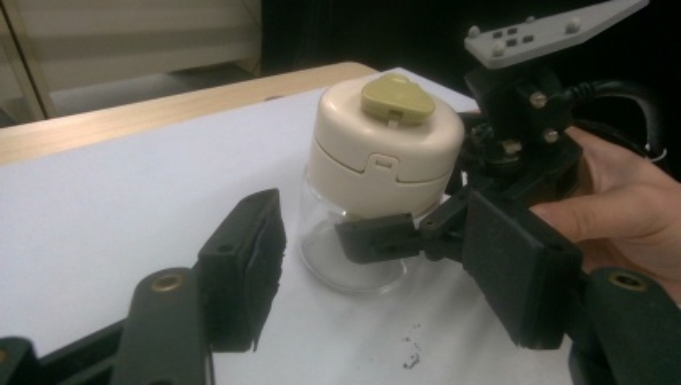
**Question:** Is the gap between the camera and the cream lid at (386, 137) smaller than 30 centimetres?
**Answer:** yes

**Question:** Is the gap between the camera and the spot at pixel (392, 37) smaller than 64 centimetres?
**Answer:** no

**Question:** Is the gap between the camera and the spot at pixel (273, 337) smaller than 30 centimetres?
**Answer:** yes

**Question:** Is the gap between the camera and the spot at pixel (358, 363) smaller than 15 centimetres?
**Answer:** no

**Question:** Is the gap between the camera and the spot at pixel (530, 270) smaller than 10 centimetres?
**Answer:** yes

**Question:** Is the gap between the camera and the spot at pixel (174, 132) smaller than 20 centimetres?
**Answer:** no

